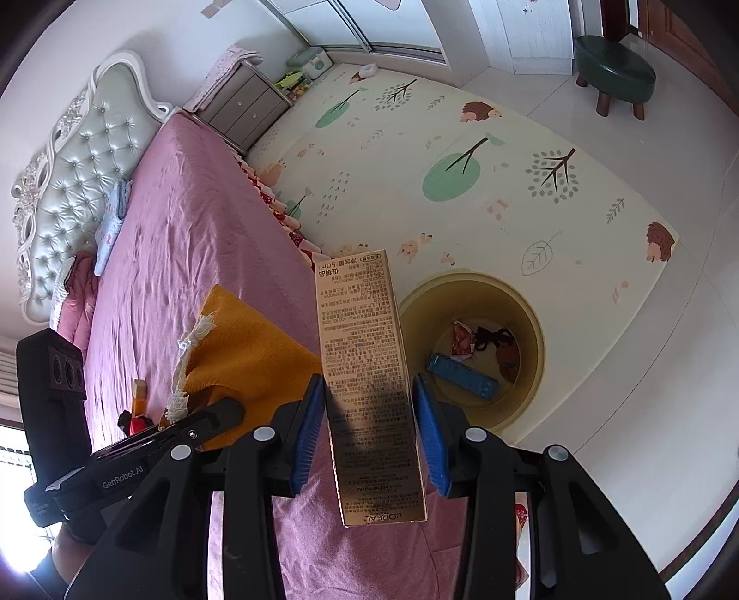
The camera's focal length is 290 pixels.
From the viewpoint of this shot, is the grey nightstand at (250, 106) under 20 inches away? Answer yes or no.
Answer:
No
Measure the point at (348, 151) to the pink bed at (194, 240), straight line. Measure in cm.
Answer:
~81.2 centimetres
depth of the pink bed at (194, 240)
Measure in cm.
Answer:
~44.7 centimetres
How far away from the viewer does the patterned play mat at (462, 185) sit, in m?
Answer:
~0.778 metres
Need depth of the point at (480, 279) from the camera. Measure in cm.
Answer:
~45.0 centimetres
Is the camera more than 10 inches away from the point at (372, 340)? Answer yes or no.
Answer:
No
